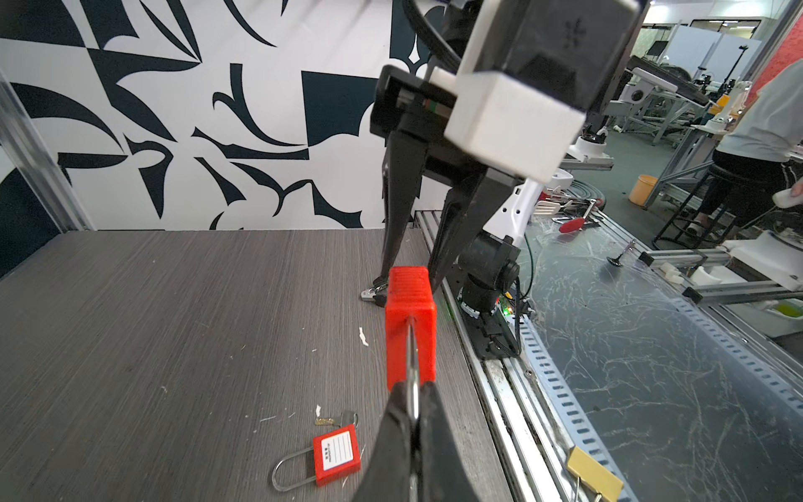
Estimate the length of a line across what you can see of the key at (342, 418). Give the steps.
True span ≈ 5.0 cm
Opposite edges: (316, 418), (358, 418)
Apparent span = 358 − 316 = 42 px
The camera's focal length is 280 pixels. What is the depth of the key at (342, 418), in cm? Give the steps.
Depth = focal length × true span ÷ apparent span = 280 × 5.0 ÷ 42 = 33.3 cm
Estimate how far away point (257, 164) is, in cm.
60.7
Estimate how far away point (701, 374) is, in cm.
44.7
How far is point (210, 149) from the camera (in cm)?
57.4
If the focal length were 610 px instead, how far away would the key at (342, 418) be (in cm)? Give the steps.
Depth = focal length × true span ÷ apparent span = 610 × 5.0 ÷ 42 = 72.6 cm
